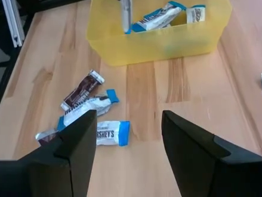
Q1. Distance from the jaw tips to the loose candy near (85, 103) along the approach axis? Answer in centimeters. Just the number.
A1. 14.7

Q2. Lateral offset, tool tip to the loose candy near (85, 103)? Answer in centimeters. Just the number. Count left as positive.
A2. 5.1

